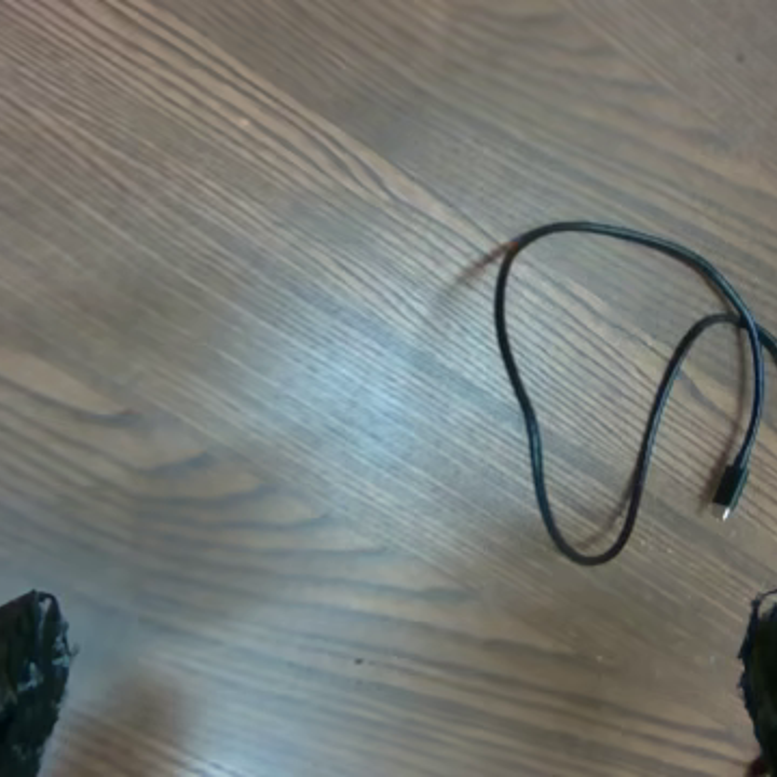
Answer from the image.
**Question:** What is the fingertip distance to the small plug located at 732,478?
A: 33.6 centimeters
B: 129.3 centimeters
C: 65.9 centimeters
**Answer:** A: 33.6 centimeters

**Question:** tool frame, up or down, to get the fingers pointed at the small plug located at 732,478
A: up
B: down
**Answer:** B: down

